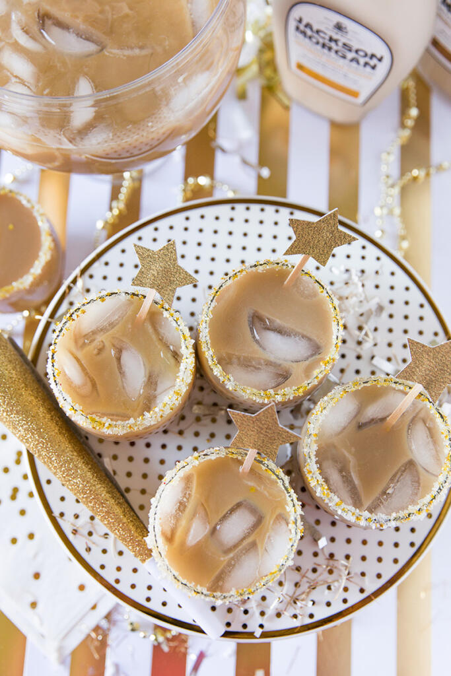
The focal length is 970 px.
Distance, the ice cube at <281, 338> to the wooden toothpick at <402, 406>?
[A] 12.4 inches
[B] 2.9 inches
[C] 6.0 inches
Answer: [B]
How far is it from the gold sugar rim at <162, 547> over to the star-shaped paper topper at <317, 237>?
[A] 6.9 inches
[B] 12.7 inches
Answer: [A]
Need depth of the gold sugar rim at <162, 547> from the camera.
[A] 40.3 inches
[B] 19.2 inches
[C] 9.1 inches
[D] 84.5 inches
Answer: [B]
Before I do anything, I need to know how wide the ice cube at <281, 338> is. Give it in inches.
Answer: 0.7 inches.
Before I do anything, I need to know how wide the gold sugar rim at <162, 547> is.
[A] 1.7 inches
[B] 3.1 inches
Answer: [B]
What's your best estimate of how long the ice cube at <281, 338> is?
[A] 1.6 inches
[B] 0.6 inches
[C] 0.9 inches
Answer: [A]
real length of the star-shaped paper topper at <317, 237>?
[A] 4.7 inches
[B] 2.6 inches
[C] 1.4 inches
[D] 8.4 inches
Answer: [C]
